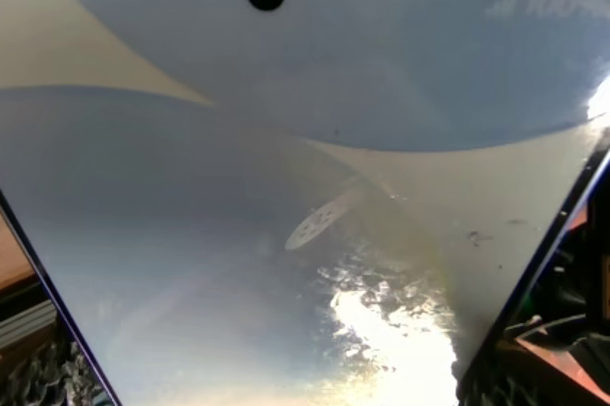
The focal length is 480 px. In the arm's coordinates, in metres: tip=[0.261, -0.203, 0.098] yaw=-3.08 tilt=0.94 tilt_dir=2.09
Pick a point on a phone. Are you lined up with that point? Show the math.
Phone: pixel (291, 121)
Going straight down, the gripper lands at: (280, 345)
Gap right in the picture ≈ 0.016 m
Gap up in the picture ≈ 0.047 m
Picture right, in the arm's axes = (cos(yaw), sin(yaw)) = (cos(-3.08), sin(-3.08)) = (-0.998, -0.062)
Picture up, in the arm's axes = (-sin(yaw), cos(yaw)) = (0.062, -0.998)
Move = gap right · picture right + gap up · picture up = 0.016 · (-0.998, -0.062) + 0.047 · (0.062, -0.998) = (-0.013, -0.048) m
Goal = tip + move = (0.261, -0.203) + (-0.013, -0.048) = (0.248, -0.251) m
Distance to move = √((-0.013)² + (-0.048)²) = 0.050 m
Lined up (within 0.02 m)? 0.050 ≥ 0.02, so no
